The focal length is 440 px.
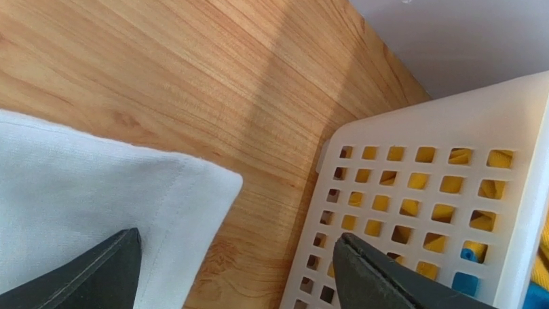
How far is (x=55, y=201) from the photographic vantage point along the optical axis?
127 millimetres

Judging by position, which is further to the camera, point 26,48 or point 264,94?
point 264,94

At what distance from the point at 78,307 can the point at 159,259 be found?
0.215 ft

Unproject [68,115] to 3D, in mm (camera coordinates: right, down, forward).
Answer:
(-62, -12, 128)

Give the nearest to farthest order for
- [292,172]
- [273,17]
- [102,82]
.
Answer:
1. [102,82]
2. [273,17]
3. [292,172]

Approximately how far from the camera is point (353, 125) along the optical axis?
208 mm

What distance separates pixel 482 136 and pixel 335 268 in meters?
0.066

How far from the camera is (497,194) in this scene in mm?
141

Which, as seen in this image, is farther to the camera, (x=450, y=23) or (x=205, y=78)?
(x=450, y=23)

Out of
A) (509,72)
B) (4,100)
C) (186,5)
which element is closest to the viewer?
(4,100)

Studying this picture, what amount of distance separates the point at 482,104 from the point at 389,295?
0.309 ft

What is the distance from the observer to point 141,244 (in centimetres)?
14.7

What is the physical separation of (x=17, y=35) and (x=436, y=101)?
0.149 m

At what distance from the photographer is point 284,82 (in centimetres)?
19.8

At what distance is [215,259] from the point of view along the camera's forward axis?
0.589 feet

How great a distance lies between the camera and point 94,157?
13.2 centimetres

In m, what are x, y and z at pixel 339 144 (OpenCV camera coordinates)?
(0.030, -0.004, 0.209)

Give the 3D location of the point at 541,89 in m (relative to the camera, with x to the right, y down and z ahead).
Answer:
(0.083, -0.020, 0.146)

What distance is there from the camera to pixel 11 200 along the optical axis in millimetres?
117

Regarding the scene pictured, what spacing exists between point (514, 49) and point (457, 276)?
13.9 cm

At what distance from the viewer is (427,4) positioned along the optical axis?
0.215 m

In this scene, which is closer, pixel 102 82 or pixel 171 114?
pixel 102 82
